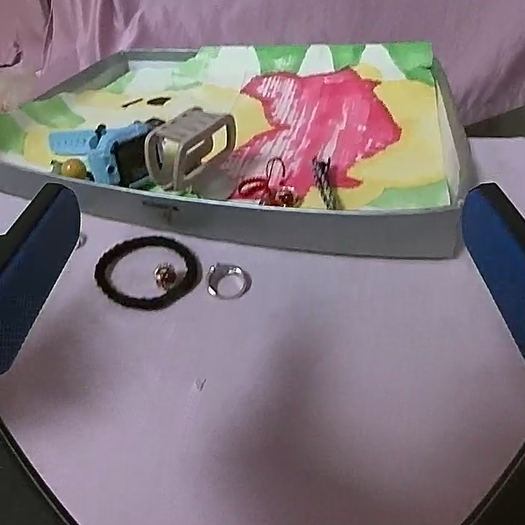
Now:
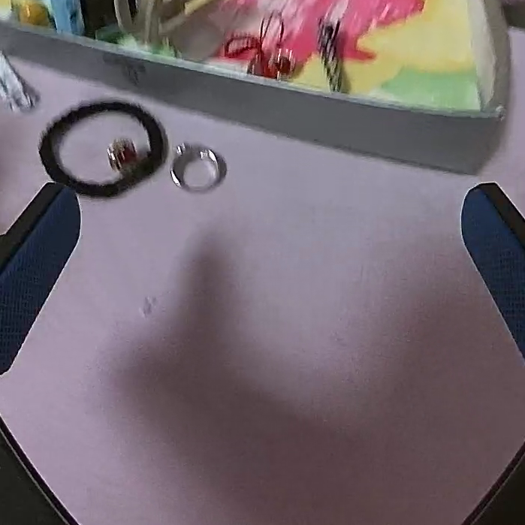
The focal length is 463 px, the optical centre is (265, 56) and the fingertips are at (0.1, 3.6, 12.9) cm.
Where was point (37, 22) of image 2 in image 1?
[76, 175]
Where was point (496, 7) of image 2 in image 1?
[458, 124]
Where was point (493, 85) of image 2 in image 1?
[458, 184]
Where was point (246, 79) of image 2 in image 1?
[259, 208]
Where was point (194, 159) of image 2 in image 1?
[225, 275]
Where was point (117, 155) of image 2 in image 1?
[161, 276]
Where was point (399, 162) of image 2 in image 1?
[389, 259]
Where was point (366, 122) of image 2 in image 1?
[359, 229]
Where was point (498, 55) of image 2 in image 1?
[461, 162]
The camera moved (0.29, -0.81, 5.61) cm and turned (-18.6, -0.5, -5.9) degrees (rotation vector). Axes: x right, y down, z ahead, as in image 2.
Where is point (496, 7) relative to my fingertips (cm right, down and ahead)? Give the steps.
Same point in image 1: (458, 124)
Lens distortion: too large to triangulate
Depth ≈ 23.7 cm
Right of the camera ≈ 13.0 cm
Down from the camera ≈ -2.7 cm
From the fingertips = (right, down, depth) - fingertips = (13.0, -2.7, 23.7) - (0.1, 3.6, 12.9) = (12.9, -6.3, 10.8) cm
Would closing now pinch that exact spot? no
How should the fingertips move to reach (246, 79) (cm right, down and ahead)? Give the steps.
Same point in image 1: (259, 208)
Lens distortion: too large to triangulate
Depth ≈ 18.3 cm
Right of the camera = (x - centre x) * depth / focal length = (246 - 265) * 18.3 / 463 = -0.8 cm
Down from the camera = (y - centre y) * depth / focal length = (79 - 56) * 18.3 / 463 = 0.9 cm
From the fingertips = (right, down, depth) - fingertips = (-0.8, 0.9, 18.3) - (0.1, 3.6, 12.9) = (-0.9, -2.7, 5.4) cm
Would closing now pinch that exact spot? no
